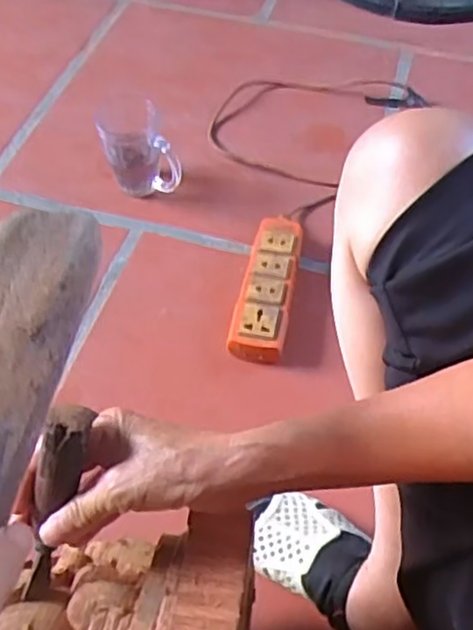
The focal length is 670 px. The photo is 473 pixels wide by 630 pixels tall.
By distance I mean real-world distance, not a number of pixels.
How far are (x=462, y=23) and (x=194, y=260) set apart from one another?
714 mm

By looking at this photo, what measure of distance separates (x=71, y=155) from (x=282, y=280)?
1.368 ft

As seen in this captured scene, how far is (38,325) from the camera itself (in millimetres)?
308

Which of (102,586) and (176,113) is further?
(176,113)

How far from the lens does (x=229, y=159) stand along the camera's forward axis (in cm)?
96.2

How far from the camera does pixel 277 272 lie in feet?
2.625

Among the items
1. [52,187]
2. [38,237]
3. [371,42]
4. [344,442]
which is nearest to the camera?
[38,237]

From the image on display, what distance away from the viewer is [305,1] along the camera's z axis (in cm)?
120.8

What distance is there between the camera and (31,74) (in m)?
1.092

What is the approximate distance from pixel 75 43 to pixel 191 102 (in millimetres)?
253

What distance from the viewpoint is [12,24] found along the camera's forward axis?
3.663ft

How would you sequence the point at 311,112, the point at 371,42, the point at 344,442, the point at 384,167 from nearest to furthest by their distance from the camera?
the point at 344,442, the point at 384,167, the point at 311,112, the point at 371,42

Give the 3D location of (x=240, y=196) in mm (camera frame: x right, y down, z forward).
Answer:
(6, -166, 928)

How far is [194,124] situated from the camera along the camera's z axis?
106.2cm

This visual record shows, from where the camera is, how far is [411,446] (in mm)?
367

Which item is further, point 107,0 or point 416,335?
point 107,0

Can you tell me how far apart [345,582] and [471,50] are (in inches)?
37.77

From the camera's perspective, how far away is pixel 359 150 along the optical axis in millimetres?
448

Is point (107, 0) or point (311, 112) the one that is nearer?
point (311, 112)

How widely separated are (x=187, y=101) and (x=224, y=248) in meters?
0.322

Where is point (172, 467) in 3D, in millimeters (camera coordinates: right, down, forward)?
(-36, 86, 384)

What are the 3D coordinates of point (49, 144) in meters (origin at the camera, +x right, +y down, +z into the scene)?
(-0.281, -0.257, 1.013)

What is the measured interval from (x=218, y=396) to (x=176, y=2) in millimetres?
832
